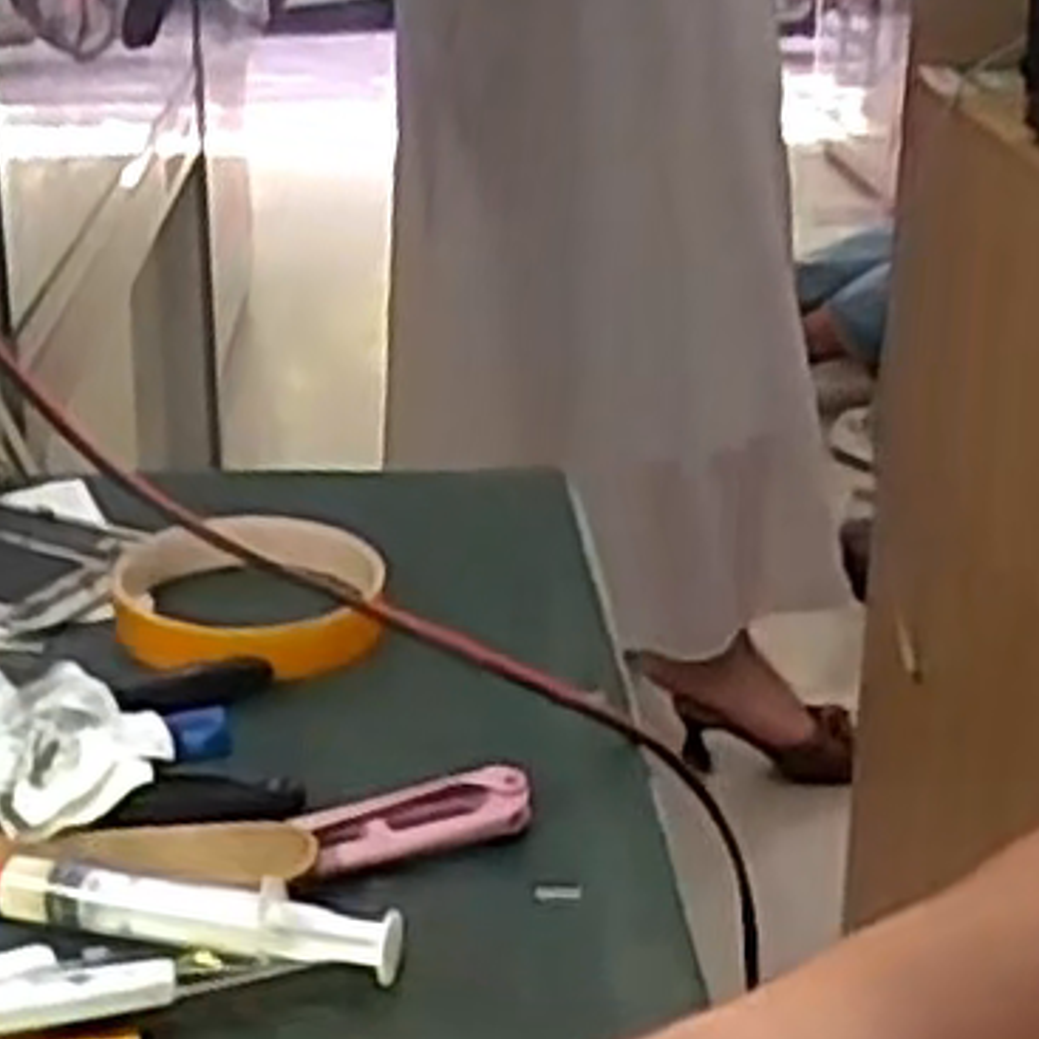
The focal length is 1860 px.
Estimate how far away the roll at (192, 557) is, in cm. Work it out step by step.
Edges: (110, 578), (380, 595)
Actual size ≈ 8.2 cm
Apparent size = √((380 - 110)² + (595 - 578)²) = 271 px
Distance from the camera = focal length · actual size / apparent size = 1860 · 8.2 / 271 = 56.3 cm
